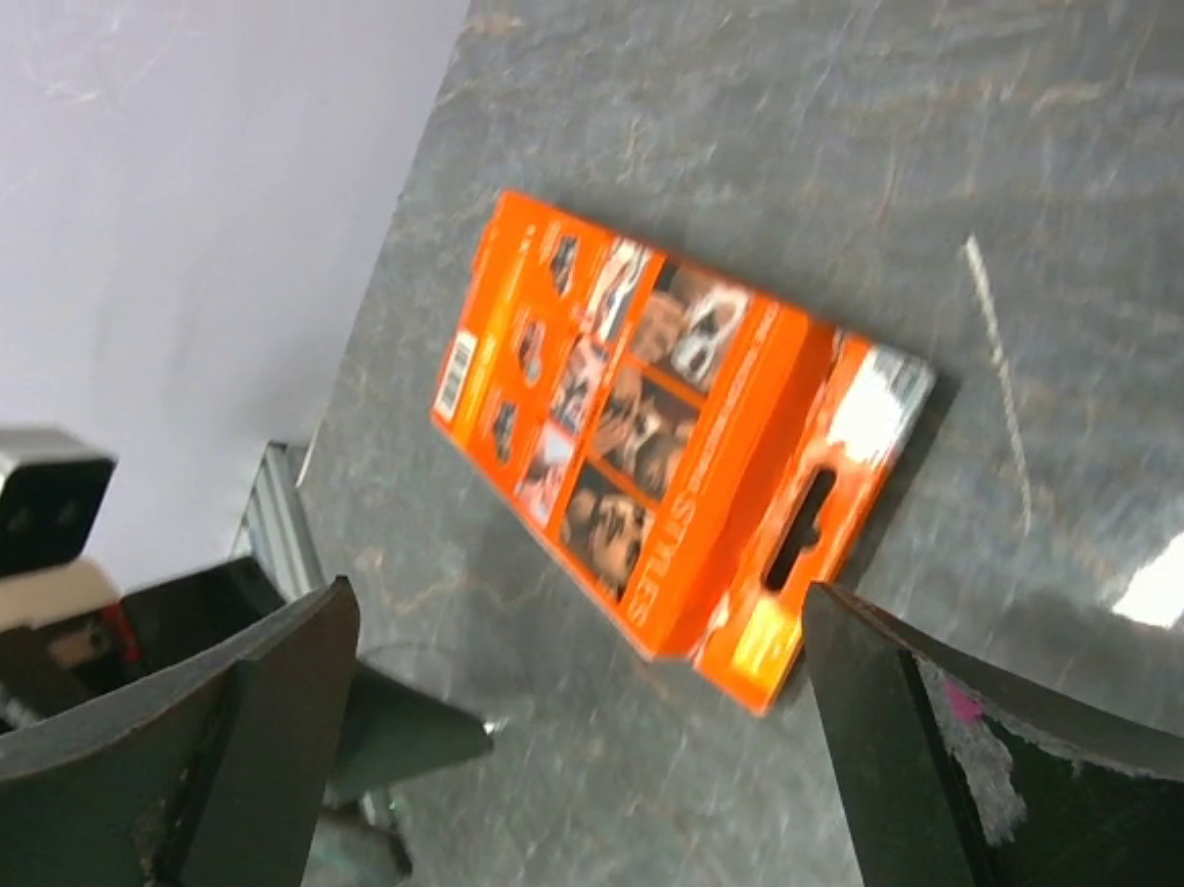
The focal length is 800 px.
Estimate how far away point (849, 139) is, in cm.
21.4
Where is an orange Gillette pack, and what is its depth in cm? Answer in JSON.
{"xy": [690, 438], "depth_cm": 21.3}
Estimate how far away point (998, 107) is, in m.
0.18
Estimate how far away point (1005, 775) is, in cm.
8.0
